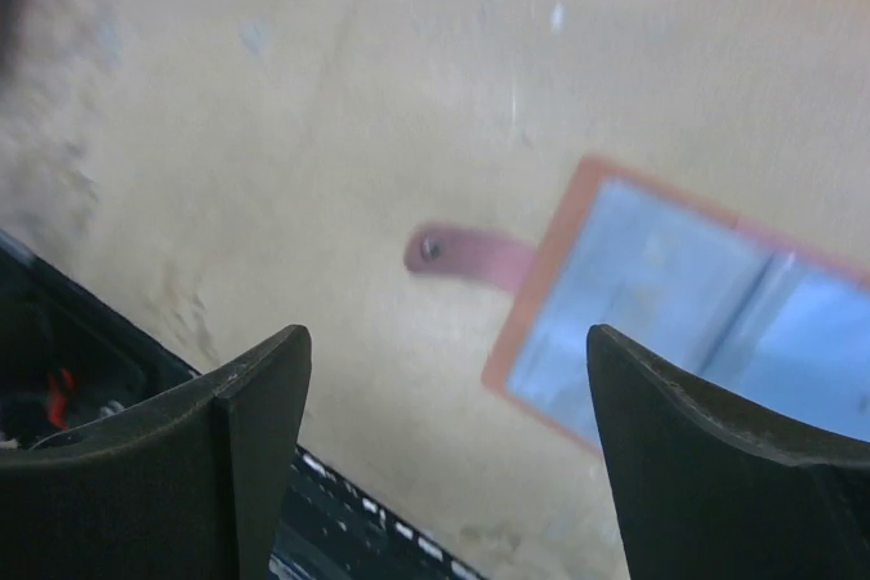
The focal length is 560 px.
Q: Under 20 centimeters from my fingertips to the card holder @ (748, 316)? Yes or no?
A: Yes.
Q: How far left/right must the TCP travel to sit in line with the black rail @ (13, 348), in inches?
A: That's 10.0 inches to the left.
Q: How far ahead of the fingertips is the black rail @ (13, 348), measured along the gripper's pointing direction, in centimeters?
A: About 8.8 centimeters along the axis.
